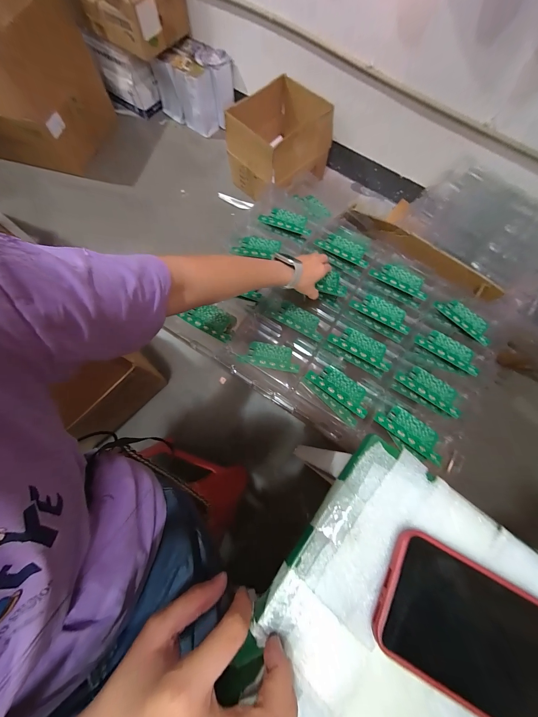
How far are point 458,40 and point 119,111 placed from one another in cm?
165.3

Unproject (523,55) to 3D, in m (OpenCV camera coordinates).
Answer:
(0.697, -0.831, 0.716)

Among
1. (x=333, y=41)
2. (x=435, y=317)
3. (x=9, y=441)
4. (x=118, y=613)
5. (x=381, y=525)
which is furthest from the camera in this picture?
(x=333, y=41)

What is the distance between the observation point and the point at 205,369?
3.495ft

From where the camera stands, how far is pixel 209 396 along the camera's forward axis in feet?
3.464

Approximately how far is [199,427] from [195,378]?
0.194 meters

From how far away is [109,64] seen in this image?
130.3 centimetres

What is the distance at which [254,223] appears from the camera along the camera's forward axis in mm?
663

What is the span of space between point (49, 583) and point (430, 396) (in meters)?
0.597

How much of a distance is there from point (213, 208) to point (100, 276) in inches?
50.34

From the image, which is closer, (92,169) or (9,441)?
(9,441)

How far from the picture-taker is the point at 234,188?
1322 millimetres

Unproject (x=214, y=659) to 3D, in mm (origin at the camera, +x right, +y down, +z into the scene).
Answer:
(-35, 190, 165)

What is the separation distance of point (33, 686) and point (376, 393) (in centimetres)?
57.2

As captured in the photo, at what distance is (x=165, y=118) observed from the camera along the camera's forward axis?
1.473 m

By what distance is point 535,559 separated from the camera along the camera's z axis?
200 mm

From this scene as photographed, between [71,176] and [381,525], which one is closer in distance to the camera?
[381,525]

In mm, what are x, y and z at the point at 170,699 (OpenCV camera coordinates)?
(-58, 199, 153)

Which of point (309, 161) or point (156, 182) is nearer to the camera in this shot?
point (309, 161)

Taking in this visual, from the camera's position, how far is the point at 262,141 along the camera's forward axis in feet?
3.430

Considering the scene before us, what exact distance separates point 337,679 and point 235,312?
21.62 inches

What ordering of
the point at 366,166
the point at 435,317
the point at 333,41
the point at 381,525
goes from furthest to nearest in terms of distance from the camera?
the point at 366,166 → the point at 333,41 → the point at 435,317 → the point at 381,525

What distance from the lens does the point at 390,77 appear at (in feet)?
3.153
